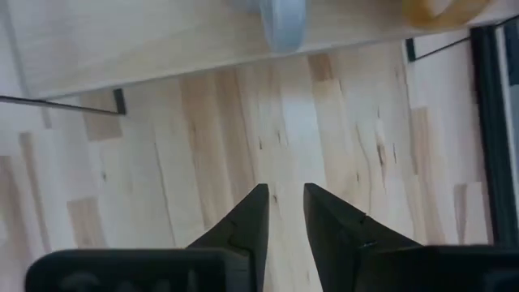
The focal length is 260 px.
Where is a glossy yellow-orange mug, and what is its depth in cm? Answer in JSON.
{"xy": [418, 19], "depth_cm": 17.7}
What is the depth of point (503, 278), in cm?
3.6
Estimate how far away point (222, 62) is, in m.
0.20
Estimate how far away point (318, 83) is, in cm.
35.1
